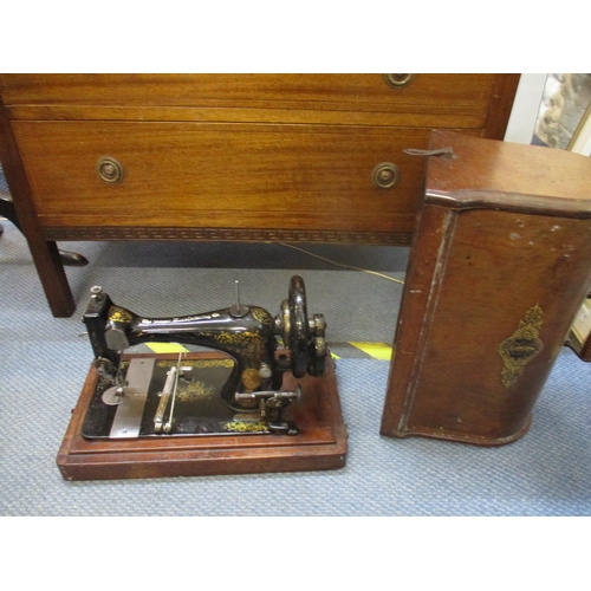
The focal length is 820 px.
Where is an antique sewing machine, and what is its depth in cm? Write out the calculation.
Pixel: (205, 394)
Endpoints: (79, 403), (335, 382)
Apparent size = sqrt((335 - 79)^2 + (403 - 382)^2) = 257 px
Actual size: about 43.3 cm
Distance from the camera = focal length * actual size / apparent size = 820 * 43.3 / 257 = 138.2 cm
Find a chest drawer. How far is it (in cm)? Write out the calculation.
Pixel: (220, 175)
Endpoints: (28, 168), (419, 179)
Apparent size = sqrt((419 - 28)^2 + (179 - 168)^2) = 391 px
Actual size: about 70.6 cm
Distance from the camera = focal length * actual size / apparent size = 820 * 70.6 / 391 = 148.1 cm
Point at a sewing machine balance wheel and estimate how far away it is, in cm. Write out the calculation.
Pixel: (304, 333)
Endpoints: (294, 275), (311, 375)
Apparent size = sqrt((311 - 294)^2 + (375 - 275)^2) = 101 px
Actual size: about 16.0 cm
Distance from the camera = focal length * actual size / apparent size = 820 * 16.0 / 101 = 129.9 cm
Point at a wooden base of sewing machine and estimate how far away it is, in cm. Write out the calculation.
Pixel: (213, 447)
Endpoints: (57, 456), (343, 428)
Apparent size = sqrt((343 - 57)^2 + (456 - 428)^2) = 287 px
Actual size: about 48.6 cm
Distance from the camera = focal length * actual size / apparent size = 820 * 48.6 / 287 = 138.9 cm
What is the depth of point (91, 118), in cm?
142.7
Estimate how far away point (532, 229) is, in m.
1.203
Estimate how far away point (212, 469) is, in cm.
140.0
